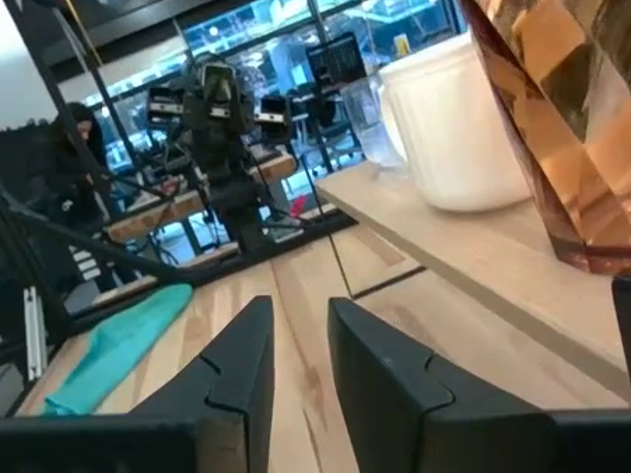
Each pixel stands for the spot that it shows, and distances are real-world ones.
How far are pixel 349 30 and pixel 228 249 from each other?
3582mm

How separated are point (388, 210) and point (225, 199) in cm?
44.3

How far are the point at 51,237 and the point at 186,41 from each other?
3517 mm

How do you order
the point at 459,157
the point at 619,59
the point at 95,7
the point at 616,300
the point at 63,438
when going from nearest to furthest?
1. the point at 63,438
2. the point at 616,300
3. the point at 619,59
4. the point at 459,157
5. the point at 95,7

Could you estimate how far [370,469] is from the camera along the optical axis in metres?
0.08

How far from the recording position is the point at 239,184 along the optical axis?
718mm

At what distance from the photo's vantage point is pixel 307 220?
0.81 meters

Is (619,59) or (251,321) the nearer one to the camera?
(251,321)

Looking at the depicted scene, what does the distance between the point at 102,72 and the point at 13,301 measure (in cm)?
350.7

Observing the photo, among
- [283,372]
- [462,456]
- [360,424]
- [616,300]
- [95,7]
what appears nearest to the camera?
[462,456]

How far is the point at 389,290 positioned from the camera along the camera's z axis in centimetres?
53.6

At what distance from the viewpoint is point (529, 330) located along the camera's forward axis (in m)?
0.17

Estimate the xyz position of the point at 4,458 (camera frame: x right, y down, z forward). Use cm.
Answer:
(-2.4, 1.7, 3.2)

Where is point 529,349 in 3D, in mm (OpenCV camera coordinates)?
(166, 88, 371)

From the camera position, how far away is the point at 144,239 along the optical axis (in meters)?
1.67

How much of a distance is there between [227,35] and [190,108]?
3.60 metres

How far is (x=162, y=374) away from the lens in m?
0.52

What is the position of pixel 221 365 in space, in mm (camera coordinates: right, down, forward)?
(-14, 20, 68)

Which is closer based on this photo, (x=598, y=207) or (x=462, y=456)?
(x=462, y=456)

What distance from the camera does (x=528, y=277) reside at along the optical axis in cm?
19.0

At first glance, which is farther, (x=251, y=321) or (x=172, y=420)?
(x=251, y=321)

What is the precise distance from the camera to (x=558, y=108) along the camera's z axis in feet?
0.54

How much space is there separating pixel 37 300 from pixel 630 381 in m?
0.79
